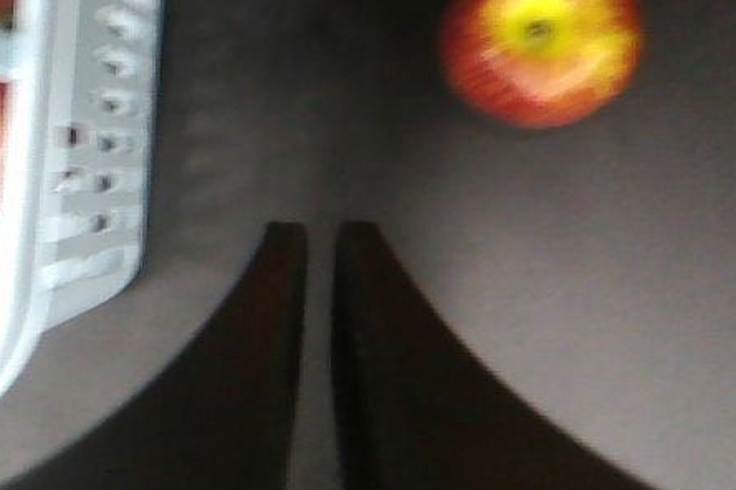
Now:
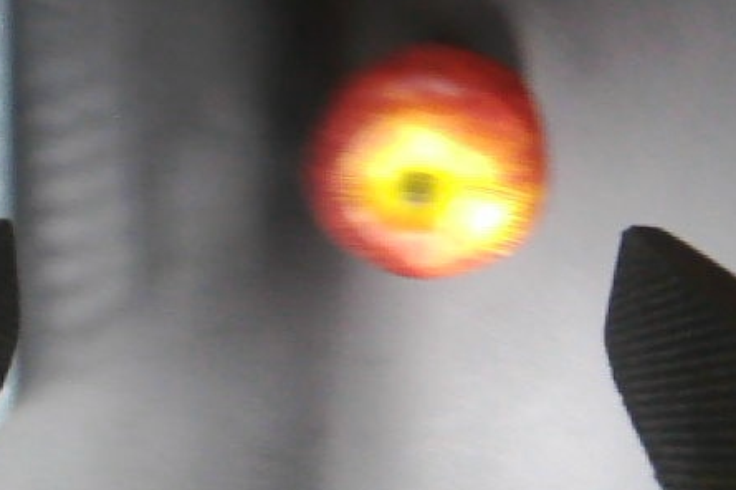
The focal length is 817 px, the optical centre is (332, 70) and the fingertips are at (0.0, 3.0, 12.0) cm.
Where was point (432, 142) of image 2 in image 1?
out of view
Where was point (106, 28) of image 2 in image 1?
out of view
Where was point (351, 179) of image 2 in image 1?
[487, 23]
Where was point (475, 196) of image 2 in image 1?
[589, 34]
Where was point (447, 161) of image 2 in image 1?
[568, 4]
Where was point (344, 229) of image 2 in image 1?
[478, 67]
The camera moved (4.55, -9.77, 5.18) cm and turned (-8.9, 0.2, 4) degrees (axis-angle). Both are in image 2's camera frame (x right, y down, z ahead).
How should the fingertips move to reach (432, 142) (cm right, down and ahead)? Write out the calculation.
Same point in image 1: out of view, so can't triangulate
Depth ~ 22.6 cm
Right of the camera = (x - centre x) * depth / focal length = (432 - 332) * 22.6 / 817 = 2.8 cm
Down from the camera = (y - centre y) * depth / focal length = (142 - 70) * 22.6 / 817 = 2.0 cm
Offset = (right, down, depth) - fingertips = (2.8, 2.0, 22.6) - (0.0, 3.0, 12.0) = (2.8, -1.0, 10.6) cm
Between the fingers? no
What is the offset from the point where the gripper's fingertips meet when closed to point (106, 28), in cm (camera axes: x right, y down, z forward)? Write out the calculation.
Same point in image 1: out of view, so can't triangulate
Depth ~ 33.0 cm
Right of the camera = (x - centre x) * depth / focal length = (106 - 332) * 33.0 / 817 = -9.1 cm
Down from the camera = (y - centre y) * depth / focal length = (28 - 70) * 33.0 / 817 = -1.7 cm
Offset = (right, down, depth) - fingertips = (-9.1, -1.7, 33.0) - (0.0, 3.0, 12.0) = (-9.1, -4.7, 21.0) cm
Between the fingers? no
